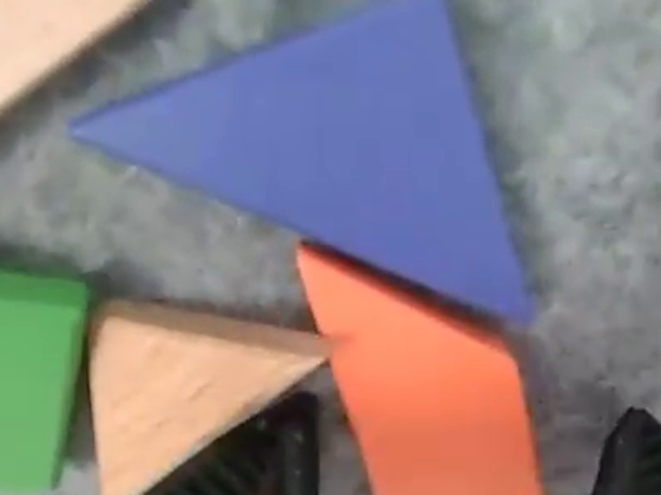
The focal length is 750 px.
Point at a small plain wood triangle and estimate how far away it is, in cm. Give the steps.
Location: (169, 381)
Endpoints: (129, 302), (221, 434)
Apparent size = sqrt((221 - 129)**2 + (434 - 302)**2) = 161 px
True size ~ 2.3 cm
Depth = focal length * true size / apparent size = 750 * 2.3 / 161 = 10.7 cm
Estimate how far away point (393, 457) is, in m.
0.117
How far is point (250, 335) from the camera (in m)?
0.108
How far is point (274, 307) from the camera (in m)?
0.112
